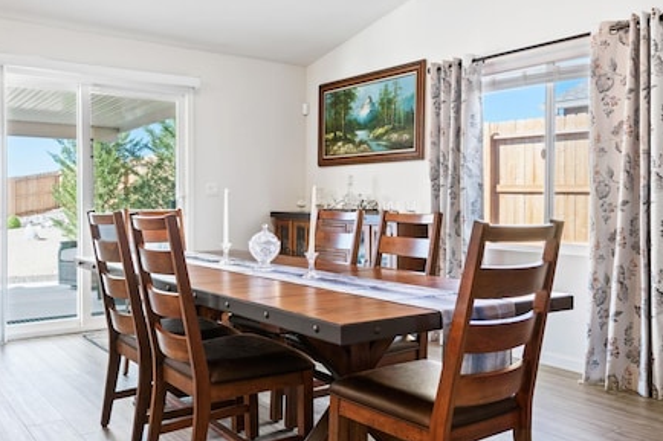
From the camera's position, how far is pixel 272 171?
588 centimetres

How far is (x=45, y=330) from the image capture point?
4635mm

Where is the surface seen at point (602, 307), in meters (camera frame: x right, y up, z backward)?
(1.59, -0.51, -3.62)

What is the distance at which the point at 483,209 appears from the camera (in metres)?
4.42

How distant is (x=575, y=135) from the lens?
13.1 ft

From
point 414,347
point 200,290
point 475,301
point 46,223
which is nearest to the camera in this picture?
point 475,301

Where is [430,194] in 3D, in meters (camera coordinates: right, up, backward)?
(0.76, 0.20, -4.70)

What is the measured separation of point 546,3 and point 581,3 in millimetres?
252

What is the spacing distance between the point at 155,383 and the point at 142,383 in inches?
6.6

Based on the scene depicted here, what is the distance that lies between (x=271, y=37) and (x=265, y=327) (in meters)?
3.27

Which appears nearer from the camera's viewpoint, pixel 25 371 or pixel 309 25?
pixel 25 371

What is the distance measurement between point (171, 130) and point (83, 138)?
30.9 inches

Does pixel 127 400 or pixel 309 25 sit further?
pixel 309 25

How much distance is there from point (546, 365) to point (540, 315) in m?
2.46

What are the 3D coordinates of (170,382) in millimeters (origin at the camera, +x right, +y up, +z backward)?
(-612, -614, -2280)

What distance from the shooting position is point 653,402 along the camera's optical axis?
330 centimetres

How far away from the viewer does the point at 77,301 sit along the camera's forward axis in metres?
4.81

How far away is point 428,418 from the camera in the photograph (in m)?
1.69

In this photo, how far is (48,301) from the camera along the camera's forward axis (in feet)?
15.4

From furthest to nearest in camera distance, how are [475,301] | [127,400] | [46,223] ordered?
[46,223]
[127,400]
[475,301]

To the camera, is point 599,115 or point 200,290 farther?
point 599,115

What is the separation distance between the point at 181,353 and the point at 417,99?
10.9ft

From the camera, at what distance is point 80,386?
339cm
